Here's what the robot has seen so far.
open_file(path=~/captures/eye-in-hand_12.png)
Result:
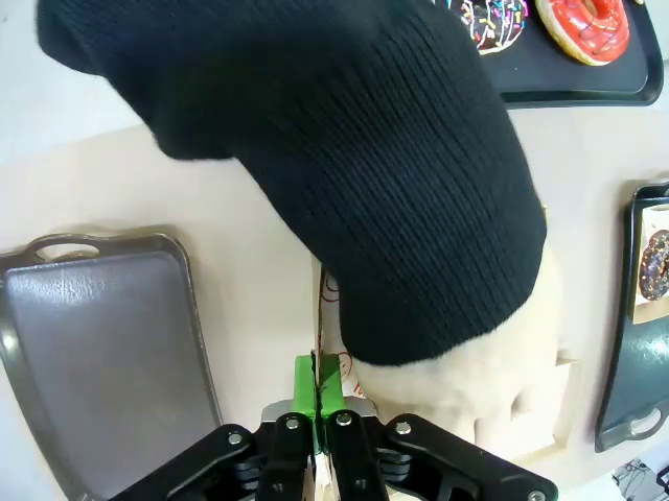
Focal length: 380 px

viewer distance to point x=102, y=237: 31.0 centimeters
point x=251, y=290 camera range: 35.4 centimeters
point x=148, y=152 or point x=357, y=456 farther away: point x=148, y=152
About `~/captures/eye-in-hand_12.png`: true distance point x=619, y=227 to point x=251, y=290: 44.1 centimeters
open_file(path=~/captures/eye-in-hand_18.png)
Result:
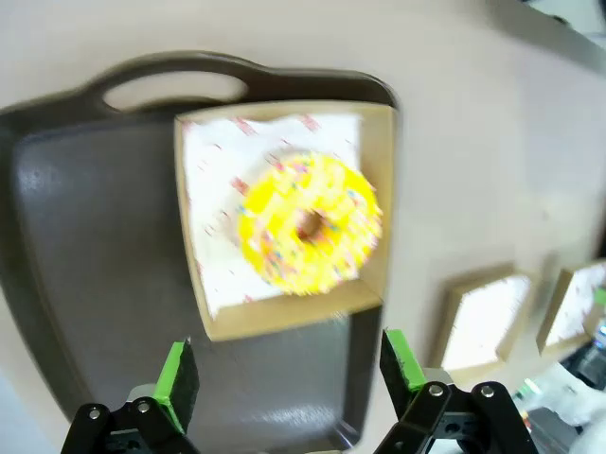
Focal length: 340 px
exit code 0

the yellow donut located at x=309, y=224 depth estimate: 22.2 centimeters
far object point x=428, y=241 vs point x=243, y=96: point x=428, y=241
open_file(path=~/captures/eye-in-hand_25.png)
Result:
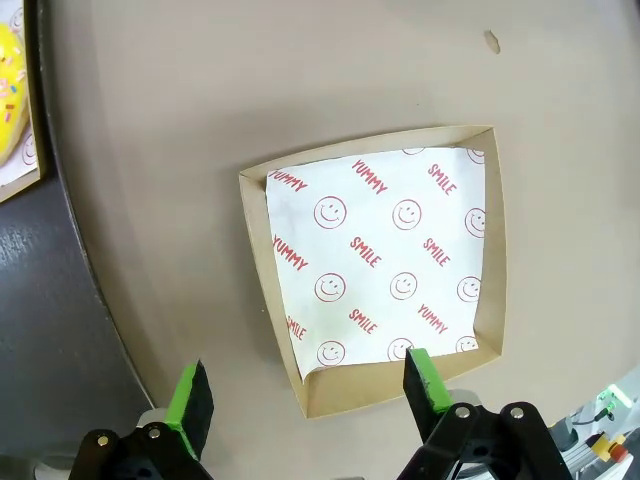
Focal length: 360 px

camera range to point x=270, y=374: 22.1 centimeters
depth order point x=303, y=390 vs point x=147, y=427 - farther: point x=303, y=390
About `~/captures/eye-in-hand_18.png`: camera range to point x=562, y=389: 64.1 centimeters
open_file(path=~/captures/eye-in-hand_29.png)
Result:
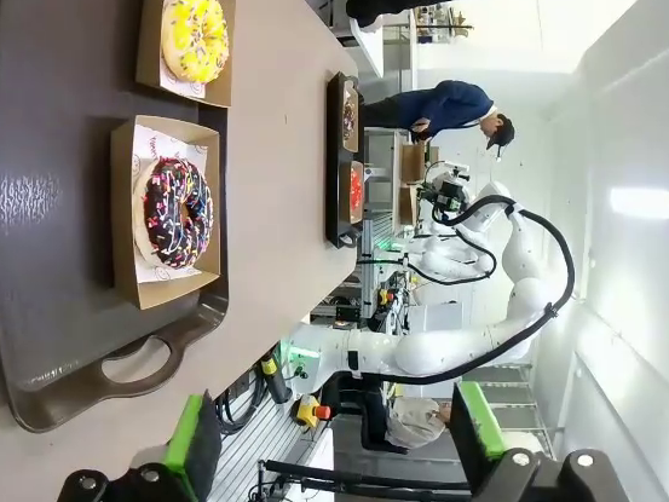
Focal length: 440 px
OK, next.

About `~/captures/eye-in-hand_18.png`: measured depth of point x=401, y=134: 25.5 centimeters
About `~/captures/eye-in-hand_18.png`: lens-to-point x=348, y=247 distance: 22.0 centimeters
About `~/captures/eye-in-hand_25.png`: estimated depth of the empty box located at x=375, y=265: 21.0 centimeters
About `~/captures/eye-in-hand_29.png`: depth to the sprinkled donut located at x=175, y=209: 34.2 centimeters
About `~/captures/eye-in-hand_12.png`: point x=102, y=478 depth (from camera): 38.2 centimeters
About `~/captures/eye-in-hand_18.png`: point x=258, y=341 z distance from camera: 27.8 centimeters
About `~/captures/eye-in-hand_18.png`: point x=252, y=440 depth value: 32.3 centimeters
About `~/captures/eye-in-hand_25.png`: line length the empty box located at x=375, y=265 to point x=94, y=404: 21.7 centimeters
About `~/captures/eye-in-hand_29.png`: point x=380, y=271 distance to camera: 281.9 centimeters
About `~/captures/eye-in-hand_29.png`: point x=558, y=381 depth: 446.5 centimeters
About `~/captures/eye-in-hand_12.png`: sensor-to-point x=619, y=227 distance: 37.1 centimeters
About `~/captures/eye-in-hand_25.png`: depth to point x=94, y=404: 20.8 centimeters
